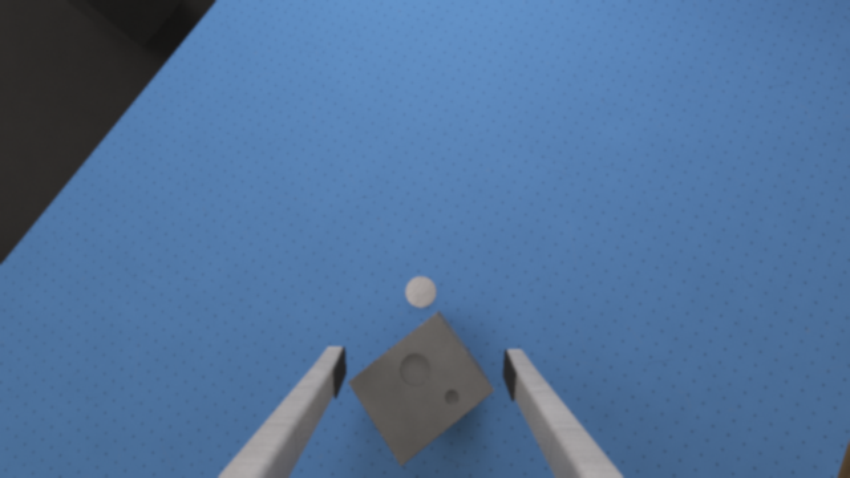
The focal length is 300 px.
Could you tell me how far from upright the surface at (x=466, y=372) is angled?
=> 90 deg.
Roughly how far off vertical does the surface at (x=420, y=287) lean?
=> 90 deg.
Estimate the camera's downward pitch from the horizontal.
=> 78 deg.
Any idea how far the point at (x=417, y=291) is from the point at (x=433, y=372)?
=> 3 inches.
